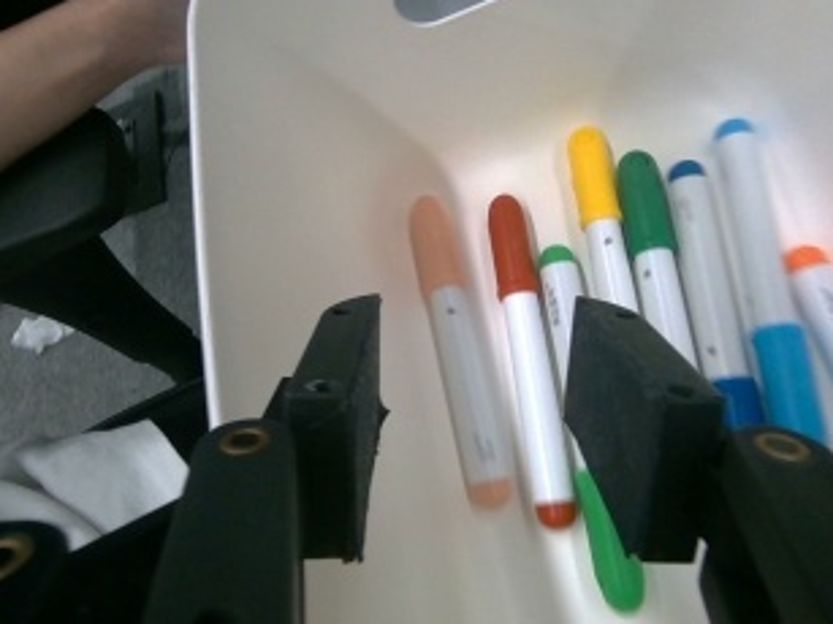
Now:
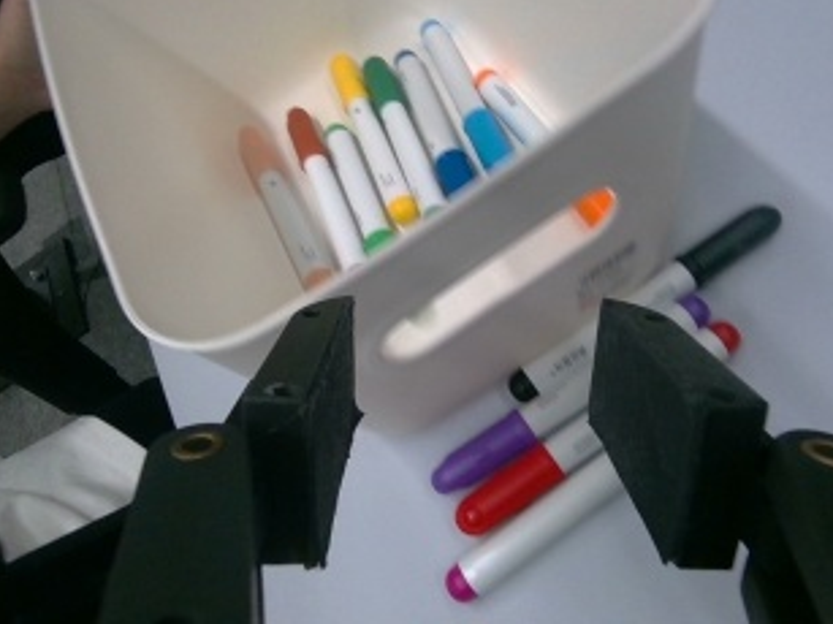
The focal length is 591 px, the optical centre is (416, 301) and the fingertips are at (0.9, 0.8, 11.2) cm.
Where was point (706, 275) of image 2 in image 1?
out of view
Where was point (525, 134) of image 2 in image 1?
out of view
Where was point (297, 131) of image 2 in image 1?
[501, 234]
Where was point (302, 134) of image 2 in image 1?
[509, 243]
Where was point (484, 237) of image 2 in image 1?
out of view
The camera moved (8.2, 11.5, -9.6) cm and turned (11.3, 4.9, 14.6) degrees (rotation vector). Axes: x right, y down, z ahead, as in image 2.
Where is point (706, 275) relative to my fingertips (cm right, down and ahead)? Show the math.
Match in image 1: out of view, so can't triangulate
Estimated depth ~ 24.3 cm
Right of the camera = (x - centre x) * depth / focal length = (706 - 416) * 24.3 / 591 = 11.9 cm
Down from the camera = (y - centre y) * depth / focal length = (275 - 301) * 24.3 / 591 = -1.1 cm
Offset = (right, down, depth) - fingertips = (11.9, -1.1, 24.3) - (0.9, 0.8, 11.2) = (11.0, -1.9, 13.1) cm
Between the fingers? no
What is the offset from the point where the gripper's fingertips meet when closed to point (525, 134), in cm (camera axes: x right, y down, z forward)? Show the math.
Match in image 1: out of view, so can't triangulate
Estimated depth ~ 29.4 cm
Right of the camera = (x - centre x) * depth / focal length = (525 - 416) * 29.4 / 591 = 5.4 cm
Down from the camera = (y - centre y) * depth / focal length = (134 - 301) * 29.4 / 591 = -8.3 cm
Offset = (right, down, depth) - fingertips = (5.4, -8.3, 29.4) - (0.9, 0.8, 11.2) = (4.5, -9.1, 18.2) cm
Between the fingers? no
